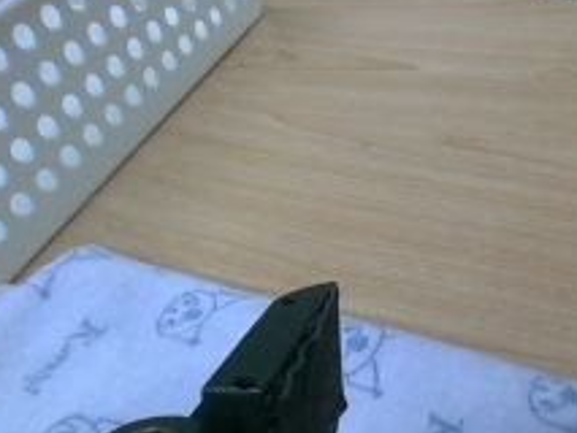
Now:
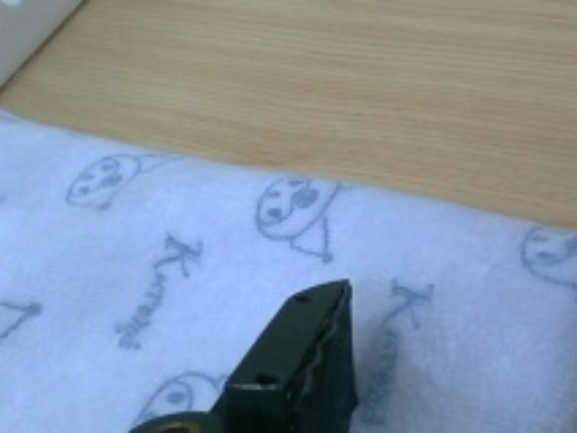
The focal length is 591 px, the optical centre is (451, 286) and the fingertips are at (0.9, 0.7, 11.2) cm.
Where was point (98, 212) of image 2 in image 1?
[189, 346]
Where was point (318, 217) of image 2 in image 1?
[369, 360]
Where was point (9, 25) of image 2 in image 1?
[89, 161]
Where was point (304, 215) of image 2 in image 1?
[358, 357]
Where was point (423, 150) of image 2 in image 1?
[442, 288]
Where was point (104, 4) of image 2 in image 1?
[165, 139]
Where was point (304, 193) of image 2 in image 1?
[357, 339]
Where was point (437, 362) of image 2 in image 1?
out of view
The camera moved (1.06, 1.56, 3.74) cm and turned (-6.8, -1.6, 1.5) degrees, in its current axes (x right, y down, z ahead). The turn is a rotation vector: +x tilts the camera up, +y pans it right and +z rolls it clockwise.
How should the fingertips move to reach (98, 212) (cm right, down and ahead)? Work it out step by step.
Same point in image 1: (189, 346)
Lens distortion: small
Corrected for the turn = (189, 346) rotated by (6.8, 1.6, -1.5) degrees = (211, 282)
Parallax in x = 211 - 98 = 113 px
Pixels from centre = 211 - 451 = -240 px
Depth = (focal length * move right - pixels from centre * move ahead) / parallax = (591 * 1.06 - (-240) * 3.74) / 113 = (626.46 - (-897.6)) / 113 = 1524.06 / 113 = 13.5 cm
Right of the camera = (x - centre x) * depth / focal length = (98 - 451) * 13.5 / 591 = -8.1 cm
Down from the camera = (y - centre y) * depth / focal length = (212 - 286) * 13.5 / 591 = -1.7 cm
Offset = (right, down, depth) - fingertips = (-8.1, -1.7, 13.5) - (0.9, 0.7, 11.2) = (-9.0, -2.4, 2.3) cm
Between the fingers? no
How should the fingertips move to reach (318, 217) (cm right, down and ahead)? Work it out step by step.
Same point in image 1: (369, 360)
Lens distortion: small
Corrected for the turn = (369, 360) rotated by (6.8, 1.6, -1.5) degrees = (387, 291)
Parallax in y = 291 - 217 = 74 px
Pixels from centre = 291 - 286 = 5 px
Depth = (focal length * move down - pixels from centre * move ahead) / parallax = (591 * 1.56 - 5 * 3.74) / 74 = (921.96 - 18.7) / 74 = 903.26 / 74 = 12.2 cm
Right of the camera = (x - centre x) * depth / focal length = (318 - 451) * 12.2 / 591 = -2.7 cm
Down from the camera = (y - centre y) * depth / focal length = (217 - 286) * 12.2 / 591 = -1.4 cm
Offset = (right, down, depth) - fingertips = (-2.7, -1.4, 12.2) - (0.9, 0.7, 11.2) = (-3.6, -2.1, 1.0) cm
Between the fingers? no
